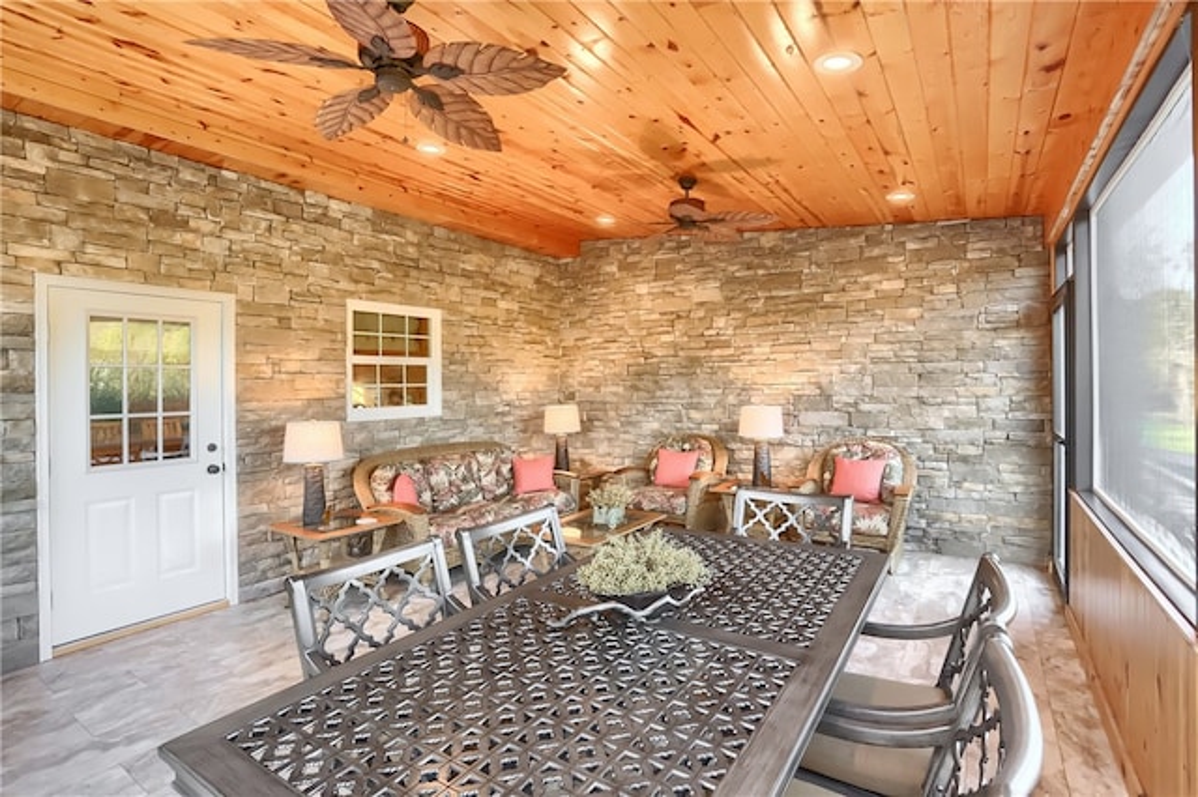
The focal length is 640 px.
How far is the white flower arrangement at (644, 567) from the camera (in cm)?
179.2
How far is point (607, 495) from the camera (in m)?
4.418
